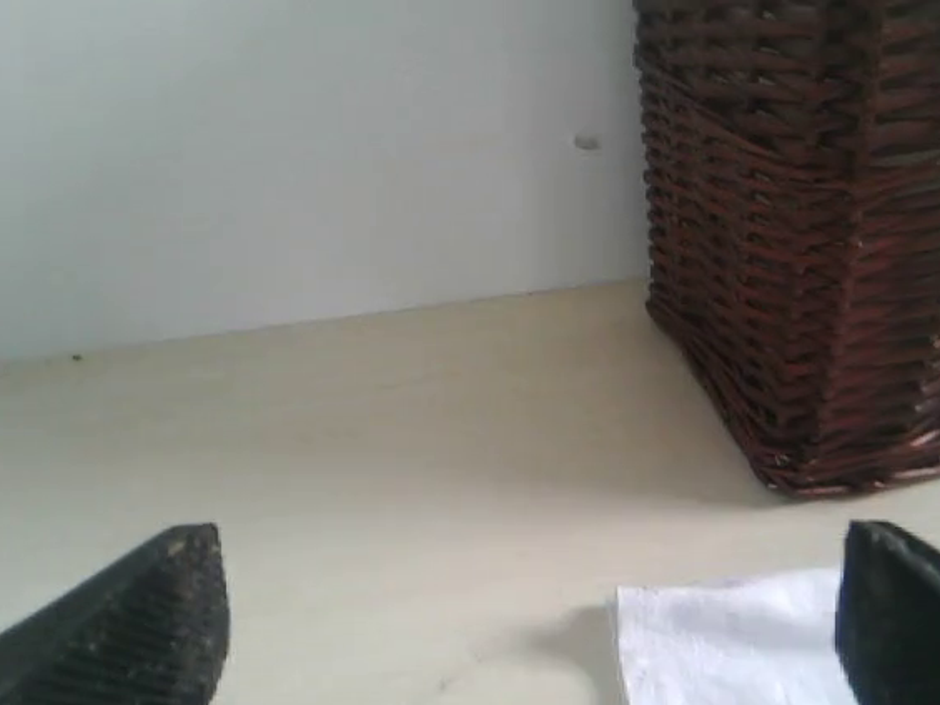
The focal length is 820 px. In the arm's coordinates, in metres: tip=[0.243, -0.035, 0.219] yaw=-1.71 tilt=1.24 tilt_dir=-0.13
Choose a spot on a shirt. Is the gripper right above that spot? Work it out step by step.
Shirt: at (746, 682)
Going straight down, the gripper lands: below the picture
Gap right in the picture ≈ 0.088 m
Gap up in the picture ≈ 0.123 m
Picture right, in the arm's axes = (cos(yaw), sin(yaw)) = (cos(-1.71), sin(-1.71)) = (-0.139, -0.990)
Picture up, in the arm's axes = (-sin(yaw), cos(yaw)) = (0.990, -0.139)
Move = gap right × picture right + gap up × picture up = 0.088 × (-0.139, -0.990) + 0.123 × (0.990, -0.139) = (0.110, -0.104) m
New position = tip + move = (0.243, -0.035) + (0.110, -0.104) = (0.353, -0.139) m
Length of the move = √(0.110² + (-0.104)²) = 0.151 m
Lined up (within 0.02 m)? 0.151 ≥ 0.02, so no
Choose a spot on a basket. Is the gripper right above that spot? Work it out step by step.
Basket: at (862, 233)
Going straight down, the gripper lands: below the picture
Gap right in the picture ≈ 0.141 m
Gap up in the picture ≈ 0.240 m
Picture right, in the arm's axes = (cos(yaw), sin(yaw)) = (cos(-1.71), sin(-1.71)) = (-0.139, -0.990)
Picture up, in the arm's axes = (-sin(yaw), cos(yaw)) = (0.990, -0.139)
Move = gap right × picture right + gap up × picture up = 0.141 × (-0.139, -0.990) + 0.240 × (0.990, -0.139) = (0.218, -0.173) m
New position = tip + move = (0.243, -0.035) + (0.218, -0.173) = (0.461, -0.208) m
Length of the move = √(0.218² + (-0.173)²) = 0.278 m
Lined up (within 0.02 m)? 0.278 ≥ 0.02, so no
